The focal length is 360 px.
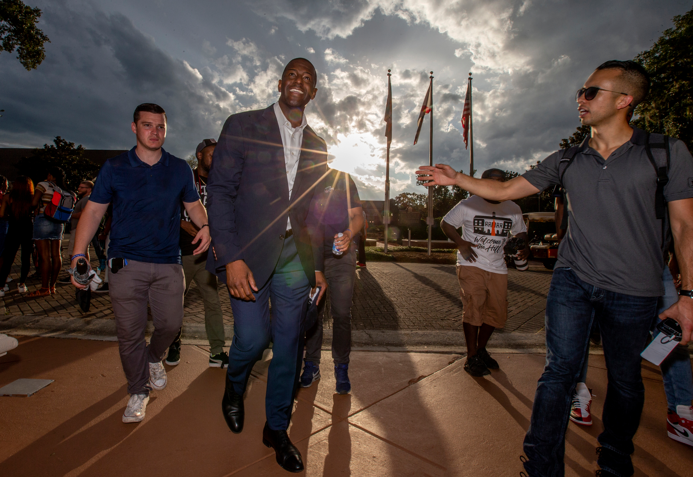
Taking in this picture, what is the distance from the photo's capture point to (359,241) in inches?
385

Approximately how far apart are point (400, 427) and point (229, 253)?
1.65 meters

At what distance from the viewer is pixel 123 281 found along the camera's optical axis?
98.9 inches

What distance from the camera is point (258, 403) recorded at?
2777 mm

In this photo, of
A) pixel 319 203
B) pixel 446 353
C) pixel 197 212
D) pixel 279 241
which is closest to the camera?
pixel 279 241

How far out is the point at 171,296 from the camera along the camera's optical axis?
8.98 ft

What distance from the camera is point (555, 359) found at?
1.94 metres

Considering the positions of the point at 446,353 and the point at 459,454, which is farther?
the point at 446,353

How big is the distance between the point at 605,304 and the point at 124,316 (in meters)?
2.99

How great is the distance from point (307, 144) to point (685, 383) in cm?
303

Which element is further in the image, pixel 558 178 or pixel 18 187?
pixel 18 187

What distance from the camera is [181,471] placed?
1986 mm

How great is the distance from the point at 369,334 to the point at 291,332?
8.07 ft

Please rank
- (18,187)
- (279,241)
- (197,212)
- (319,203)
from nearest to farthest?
(279,241) → (319,203) → (197,212) → (18,187)

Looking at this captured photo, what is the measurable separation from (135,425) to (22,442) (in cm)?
59

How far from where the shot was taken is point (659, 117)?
20797 mm

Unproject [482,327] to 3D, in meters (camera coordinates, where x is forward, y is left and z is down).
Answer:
(3.59, -1.35, 0.88)

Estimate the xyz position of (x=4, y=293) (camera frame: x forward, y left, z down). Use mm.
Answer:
(6148, 5779, 930)

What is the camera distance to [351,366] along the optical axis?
11.6ft

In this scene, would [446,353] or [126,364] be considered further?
[446,353]

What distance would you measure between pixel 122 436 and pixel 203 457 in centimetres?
62

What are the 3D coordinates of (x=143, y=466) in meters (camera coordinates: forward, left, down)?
(2.02, 1.13, 1.26)

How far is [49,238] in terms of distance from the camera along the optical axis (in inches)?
239
